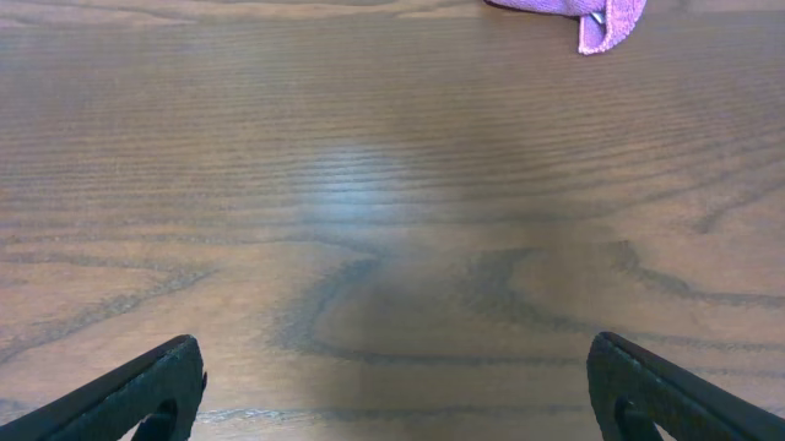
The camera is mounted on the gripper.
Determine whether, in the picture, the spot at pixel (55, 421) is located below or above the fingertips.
below

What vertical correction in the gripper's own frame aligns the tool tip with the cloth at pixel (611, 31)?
up by 8 centimeters

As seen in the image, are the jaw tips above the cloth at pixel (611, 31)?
no

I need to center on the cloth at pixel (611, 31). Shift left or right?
right

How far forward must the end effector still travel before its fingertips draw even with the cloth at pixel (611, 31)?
roughly 22 centimeters

